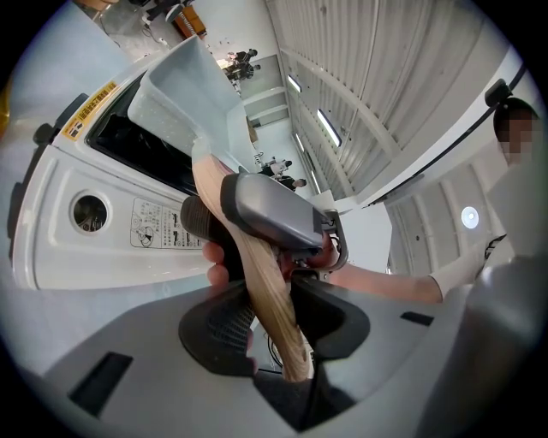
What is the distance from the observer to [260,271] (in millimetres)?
71

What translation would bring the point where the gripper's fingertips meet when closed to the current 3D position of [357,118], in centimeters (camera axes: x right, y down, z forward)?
(158.6, -191.5, 171.0)

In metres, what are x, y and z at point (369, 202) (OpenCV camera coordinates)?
(2.244, -0.342, 2.585)

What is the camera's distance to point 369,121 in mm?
1403

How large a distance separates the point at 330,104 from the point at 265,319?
395.6 centimetres

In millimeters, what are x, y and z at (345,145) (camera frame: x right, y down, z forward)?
(1762, -1751, 2654)

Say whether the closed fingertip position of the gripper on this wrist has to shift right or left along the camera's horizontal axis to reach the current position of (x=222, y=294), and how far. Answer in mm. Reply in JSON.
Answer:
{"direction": "left", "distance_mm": 38}

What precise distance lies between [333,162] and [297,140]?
2.725 m

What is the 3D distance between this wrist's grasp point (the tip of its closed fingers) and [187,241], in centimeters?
10.5

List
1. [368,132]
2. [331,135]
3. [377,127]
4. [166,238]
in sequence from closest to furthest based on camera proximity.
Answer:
[166,238] < [377,127] < [368,132] < [331,135]

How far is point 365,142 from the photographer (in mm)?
1959

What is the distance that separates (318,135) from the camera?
12.738 feet

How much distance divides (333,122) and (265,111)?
12.285 ft

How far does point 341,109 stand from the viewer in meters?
2.160

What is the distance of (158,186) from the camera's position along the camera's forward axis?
101mm

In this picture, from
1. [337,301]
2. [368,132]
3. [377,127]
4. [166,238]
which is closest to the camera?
[337,301]

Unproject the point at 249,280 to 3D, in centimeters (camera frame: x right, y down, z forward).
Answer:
(-1.4, 3.9, 7.4)

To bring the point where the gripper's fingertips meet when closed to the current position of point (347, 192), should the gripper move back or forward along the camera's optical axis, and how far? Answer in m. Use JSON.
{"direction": "forward", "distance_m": 3.048}

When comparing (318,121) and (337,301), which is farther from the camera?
(318,121)

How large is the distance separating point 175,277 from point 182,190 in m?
0.096

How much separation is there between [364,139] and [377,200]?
2308 mm

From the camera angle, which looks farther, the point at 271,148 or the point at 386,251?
the point at 271,148

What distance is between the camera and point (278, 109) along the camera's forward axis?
4806 mm

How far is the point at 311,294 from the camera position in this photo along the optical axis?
0.065 m

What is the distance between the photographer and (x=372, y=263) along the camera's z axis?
119.41 inches

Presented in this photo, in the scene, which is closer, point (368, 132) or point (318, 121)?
point (368, 132)

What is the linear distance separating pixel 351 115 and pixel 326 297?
3.205 m
